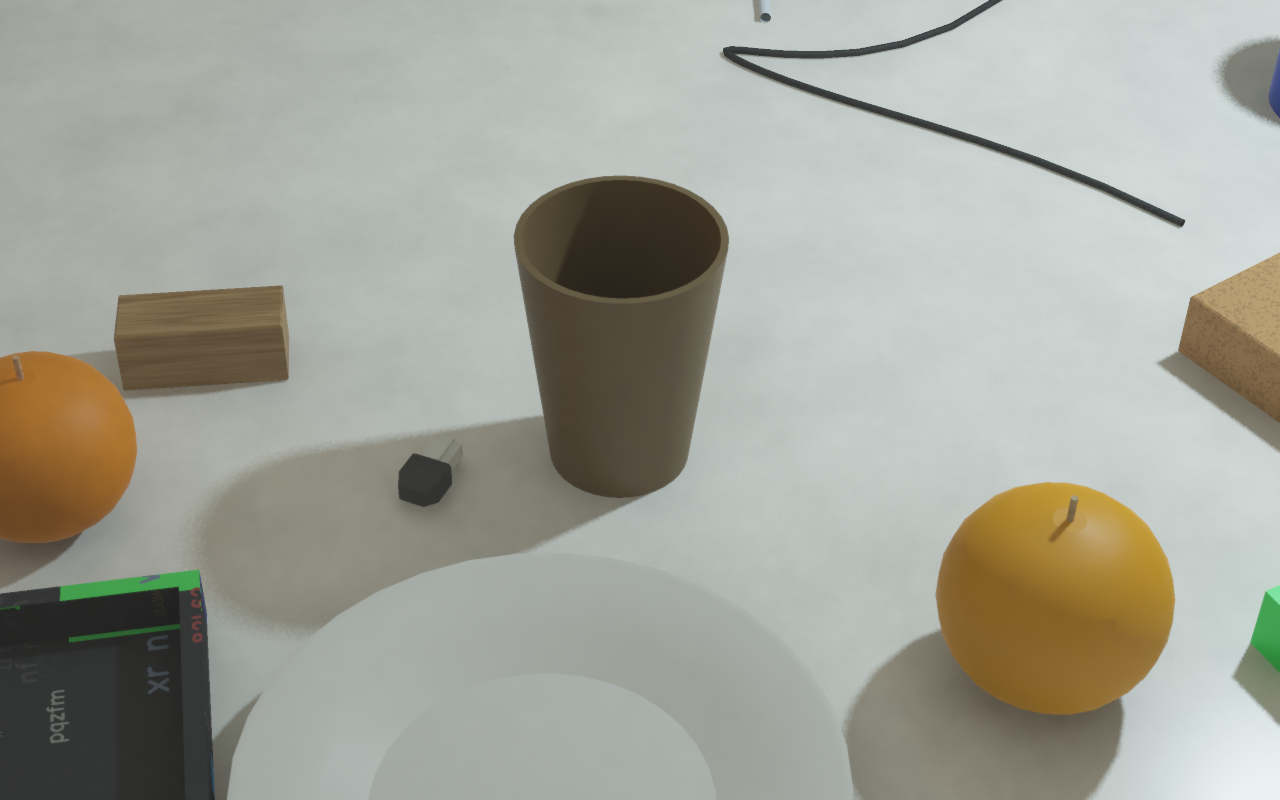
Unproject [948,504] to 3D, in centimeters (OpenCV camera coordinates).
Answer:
(12.2, 4.1, 82.9)

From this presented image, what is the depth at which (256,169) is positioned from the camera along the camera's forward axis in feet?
3.275

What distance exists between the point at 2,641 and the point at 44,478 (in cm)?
6.1

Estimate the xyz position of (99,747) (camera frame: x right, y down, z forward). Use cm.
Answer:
(-18.8, 12.1, 72.6)

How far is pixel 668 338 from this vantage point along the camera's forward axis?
2.525 ft

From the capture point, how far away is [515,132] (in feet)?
3.364

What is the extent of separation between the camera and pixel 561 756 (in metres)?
0.725

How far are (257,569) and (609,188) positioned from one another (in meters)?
0.199

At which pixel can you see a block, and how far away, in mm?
(202, 337), 860 mm

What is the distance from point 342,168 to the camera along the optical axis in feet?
3.281

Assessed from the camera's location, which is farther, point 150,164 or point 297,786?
point 150,164

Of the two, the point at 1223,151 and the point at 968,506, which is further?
the point at 1223,151

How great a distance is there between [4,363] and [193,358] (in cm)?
9.9

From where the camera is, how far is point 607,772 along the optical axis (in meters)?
0.720

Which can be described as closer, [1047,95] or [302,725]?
[302,725]

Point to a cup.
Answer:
[616,347]

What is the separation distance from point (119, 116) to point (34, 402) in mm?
301

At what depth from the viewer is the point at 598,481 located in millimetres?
824

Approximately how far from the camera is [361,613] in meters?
0.753
